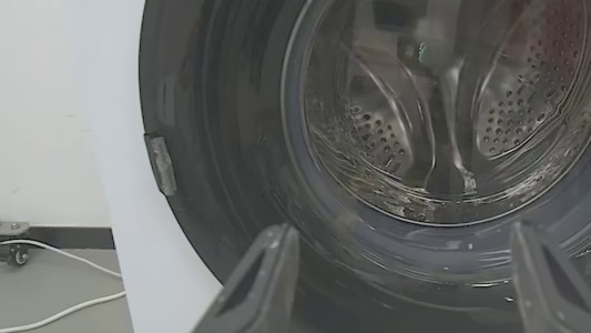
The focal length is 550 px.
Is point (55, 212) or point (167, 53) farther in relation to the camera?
point (55, 212)

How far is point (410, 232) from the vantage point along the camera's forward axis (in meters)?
0.513

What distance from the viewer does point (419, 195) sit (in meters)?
0.509

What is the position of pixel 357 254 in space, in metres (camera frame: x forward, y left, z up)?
(0.480, -0.054, -0.079)

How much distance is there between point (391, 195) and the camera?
0.511 m

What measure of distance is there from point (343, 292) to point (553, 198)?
0.724 ft

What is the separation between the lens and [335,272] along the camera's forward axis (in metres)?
0.462

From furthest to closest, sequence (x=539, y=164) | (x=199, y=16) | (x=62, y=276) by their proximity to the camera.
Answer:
(x=62, y=276), (x=539, y=164), (x=199, y=16)

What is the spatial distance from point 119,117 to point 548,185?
1.240 feet

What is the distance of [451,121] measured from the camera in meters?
0.480

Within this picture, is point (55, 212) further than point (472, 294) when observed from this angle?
Yes

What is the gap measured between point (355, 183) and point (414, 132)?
72mm

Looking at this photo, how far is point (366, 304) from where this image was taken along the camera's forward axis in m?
0.465

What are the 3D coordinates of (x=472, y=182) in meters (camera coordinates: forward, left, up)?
(0.497, -0.167, -0.015)

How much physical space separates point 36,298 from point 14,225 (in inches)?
7.80

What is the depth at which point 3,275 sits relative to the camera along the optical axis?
1.182m

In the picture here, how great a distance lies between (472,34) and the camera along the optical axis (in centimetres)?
43.8

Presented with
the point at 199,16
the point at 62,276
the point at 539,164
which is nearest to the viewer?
the point at 199,16

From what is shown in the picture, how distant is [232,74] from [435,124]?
18.2 cm

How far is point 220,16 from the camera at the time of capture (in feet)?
1.325

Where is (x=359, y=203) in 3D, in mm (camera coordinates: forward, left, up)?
(507, -59, -35)

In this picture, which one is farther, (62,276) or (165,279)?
(62,276)

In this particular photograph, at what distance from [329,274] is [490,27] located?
247 millimetres
